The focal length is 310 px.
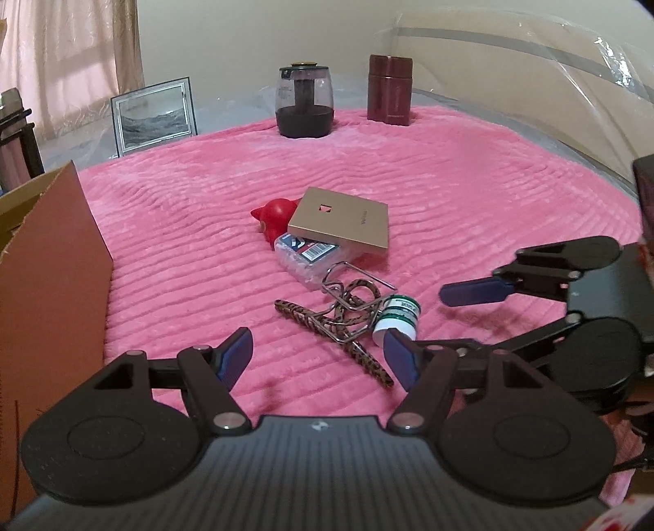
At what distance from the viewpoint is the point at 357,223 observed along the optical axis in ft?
0.916

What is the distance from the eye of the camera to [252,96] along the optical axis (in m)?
1.059

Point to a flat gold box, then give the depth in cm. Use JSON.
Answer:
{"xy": [343, 221], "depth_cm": 28.0}

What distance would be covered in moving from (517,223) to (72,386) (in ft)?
1.599

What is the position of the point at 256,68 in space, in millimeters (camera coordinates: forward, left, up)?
(1137, 277, 838)

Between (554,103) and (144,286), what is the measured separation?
1239 mm

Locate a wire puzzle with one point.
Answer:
(354,300)

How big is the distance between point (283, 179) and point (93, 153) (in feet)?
2.179

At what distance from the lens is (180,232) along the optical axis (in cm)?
33.0

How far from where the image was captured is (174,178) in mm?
430

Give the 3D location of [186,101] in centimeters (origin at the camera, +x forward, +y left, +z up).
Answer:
(64.4, 33.5, 39.7)

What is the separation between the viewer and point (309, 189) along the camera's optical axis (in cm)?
31.8

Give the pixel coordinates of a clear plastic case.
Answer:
(305,257)

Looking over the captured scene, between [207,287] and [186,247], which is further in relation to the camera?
[186,247]

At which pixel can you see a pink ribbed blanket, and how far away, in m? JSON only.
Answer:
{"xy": [470, 192], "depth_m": 0.405}

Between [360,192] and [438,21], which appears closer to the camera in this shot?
[360,192]

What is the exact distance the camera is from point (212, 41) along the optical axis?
38.68 inches

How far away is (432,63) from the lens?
3.808 ft

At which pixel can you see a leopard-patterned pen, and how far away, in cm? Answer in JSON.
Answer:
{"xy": [331, 337], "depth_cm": 21.4}

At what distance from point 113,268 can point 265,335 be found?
0.204 m

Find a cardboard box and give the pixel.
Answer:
(53, 286)

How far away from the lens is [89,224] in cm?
23.8

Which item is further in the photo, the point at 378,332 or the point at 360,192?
the point at 360,192
